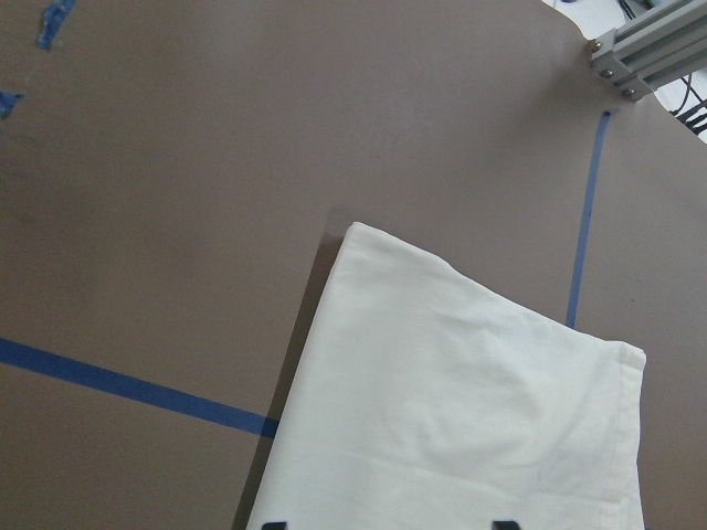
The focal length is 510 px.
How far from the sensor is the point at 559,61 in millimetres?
451

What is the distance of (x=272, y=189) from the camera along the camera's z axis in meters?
0.304

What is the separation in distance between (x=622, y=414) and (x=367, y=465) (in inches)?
9.44

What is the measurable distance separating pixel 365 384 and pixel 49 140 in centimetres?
21.4

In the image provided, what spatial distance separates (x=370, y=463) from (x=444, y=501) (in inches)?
2.40

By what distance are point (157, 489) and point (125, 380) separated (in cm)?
5.6

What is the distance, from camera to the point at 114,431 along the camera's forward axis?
24.6cm

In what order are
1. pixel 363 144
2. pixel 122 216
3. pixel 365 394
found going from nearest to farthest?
1. pixel 122 216
2. pixel 365 394
3. pixel 363 144

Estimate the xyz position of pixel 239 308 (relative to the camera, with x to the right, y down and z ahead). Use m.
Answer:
(-0.063, 0.022, 0.284)

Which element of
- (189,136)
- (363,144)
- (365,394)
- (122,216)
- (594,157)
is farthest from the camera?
(594,157)

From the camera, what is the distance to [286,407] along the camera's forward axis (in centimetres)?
28.5

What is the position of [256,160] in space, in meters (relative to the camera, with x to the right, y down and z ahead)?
(-0.057, -0.063, 0.303)

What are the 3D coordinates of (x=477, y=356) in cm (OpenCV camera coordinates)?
(8.6, 6.1, 35.7)

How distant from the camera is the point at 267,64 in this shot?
31.6 centimetres

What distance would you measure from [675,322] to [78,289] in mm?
488

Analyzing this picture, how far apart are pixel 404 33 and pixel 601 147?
0.214 meters

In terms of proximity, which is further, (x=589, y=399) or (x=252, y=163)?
(x=589, y=399)

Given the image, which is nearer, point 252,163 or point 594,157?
point 252,163

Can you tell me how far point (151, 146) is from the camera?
27.5 cm

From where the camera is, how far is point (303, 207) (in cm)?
31.2

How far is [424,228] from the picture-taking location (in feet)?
1.158

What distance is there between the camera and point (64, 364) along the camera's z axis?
0.788ft

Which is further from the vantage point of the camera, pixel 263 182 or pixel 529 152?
pixel 529 152
